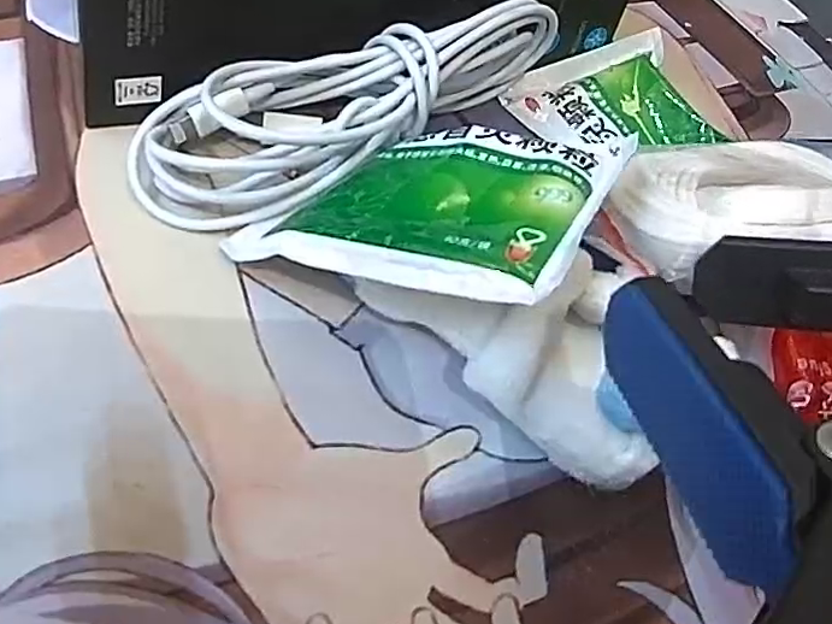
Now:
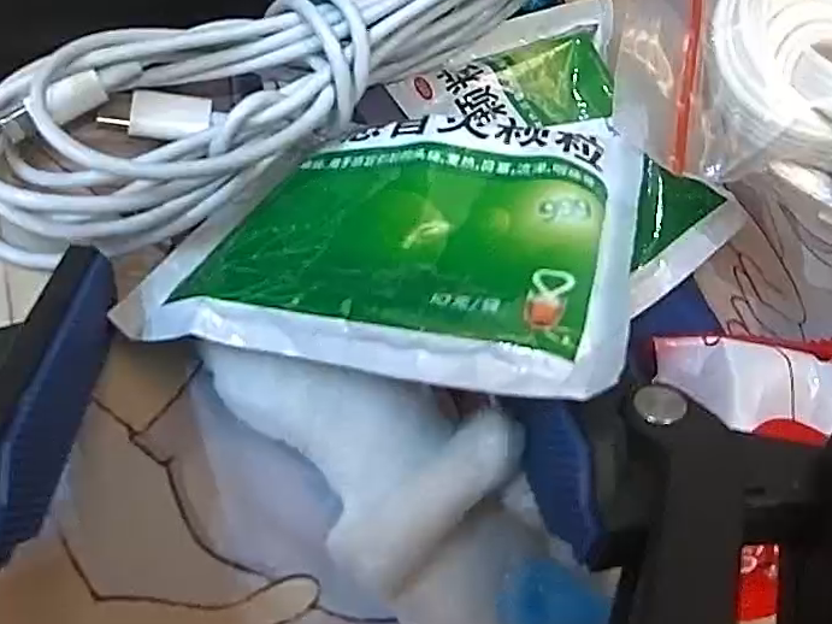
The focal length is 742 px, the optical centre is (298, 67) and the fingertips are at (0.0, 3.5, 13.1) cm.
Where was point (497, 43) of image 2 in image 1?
[578, 69]
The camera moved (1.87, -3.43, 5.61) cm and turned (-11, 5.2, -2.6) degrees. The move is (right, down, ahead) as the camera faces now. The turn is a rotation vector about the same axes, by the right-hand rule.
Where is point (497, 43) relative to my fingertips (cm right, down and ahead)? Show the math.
Same point in image 1: (578, 69)
Lens distortion: small
Corrected for the turn = (578, 69) rotated by (11, -5.2, 2.6) degrees = (510, -62)
Shift in y = -62 - 43 = -105 px
Pixels from centre = -62 - 67 = -129 px
Depth = (focal length * move down - pixels from centre * move ahead) / shift = (742 * (-3.43) - (-129) * 5.61) / (-105) = (-2545.06 - (-723.69)) / (-105) = -1821.37 / (-105) = 17.3 cm
Right of the camera = (x - centre x) * depth / focal length = (497 - 298) * 17.3 / 742 = 4.6 cm
Down from the camera = (y - centre y) * depth / focal length = (43 - 67) * 17.3 / 742 = -0.6 cm
Offset = (right, down, depth) - fingertips = (4.6, -0.6, 17.3) - (0.0, 3.5, 13.1) = (4.6, -4.1, 4.2) cm
Would closing now pinch that exact spot? no
